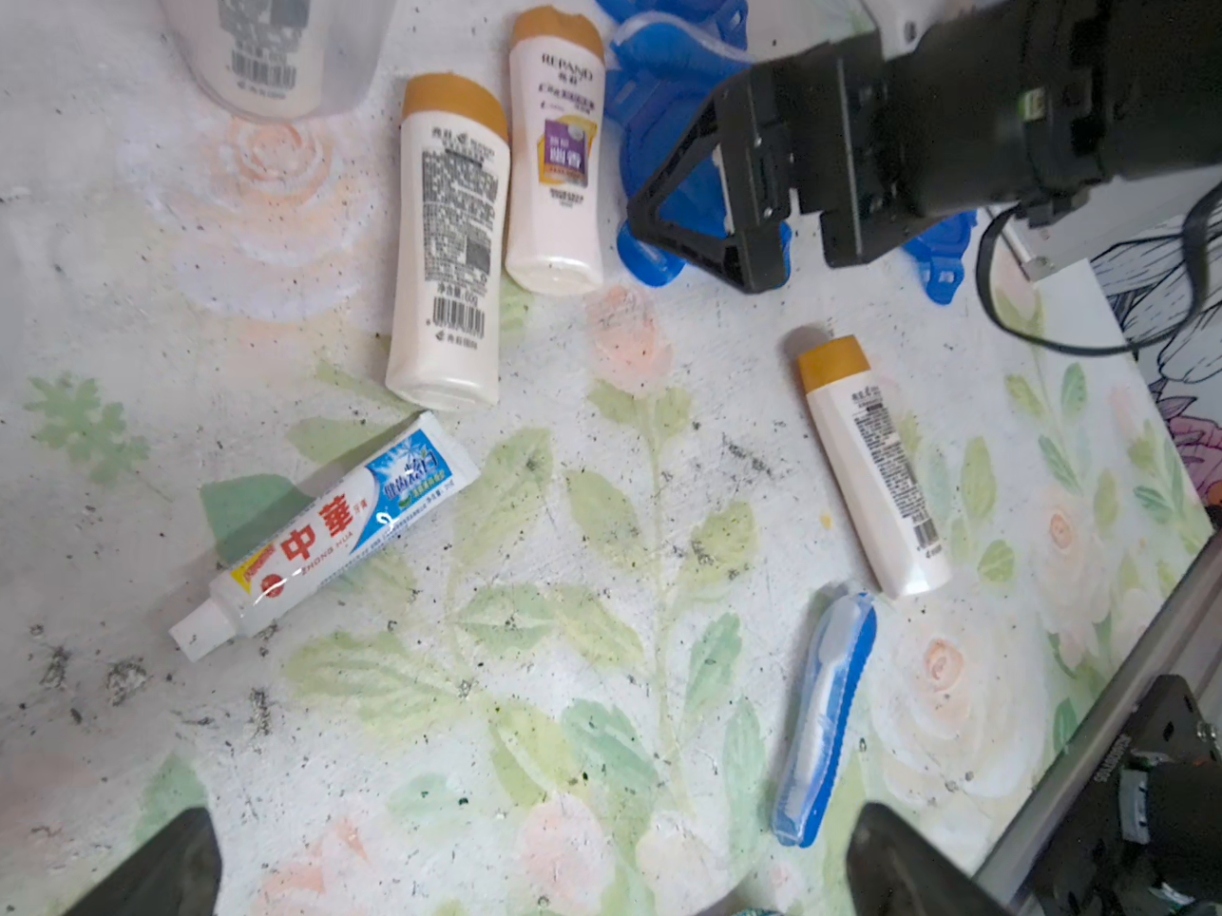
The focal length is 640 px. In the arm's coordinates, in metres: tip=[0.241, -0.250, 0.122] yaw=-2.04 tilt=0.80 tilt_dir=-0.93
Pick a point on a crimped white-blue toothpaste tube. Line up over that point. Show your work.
Crimped white-blue toothpaste tube: at (330, 535)
Where the gripper would land: (384, 743)
Offset right in the picture ≈ -0.021 m
Offset up in the picture ≈ 0.058 m
Picture right, in the arm's axes = (cos(yaw), sin(yaw)) = (cos(-2.04), sin(-2.04)) = (-0.452, -0.892)
Picture up, in the arm's axes = (-sin(yaw), cos(yaw)) = (0.892, -0.452)
Move = offset right · picture right + offset up · picture up = -0.021 · (-0.452, -0.892) + 0.058 · (0.892, -0.452) = (0.061, -0.007) m
Target = tip + move = (0.241, -0.250) + (0.061, -0.007) = (0.302, -0.257) m
Distance to move = √(0.061² + (-0.007)²) = 0.061 m
Lined up already (within 0.02 m)? 0.061 ≥ 0.02, so no
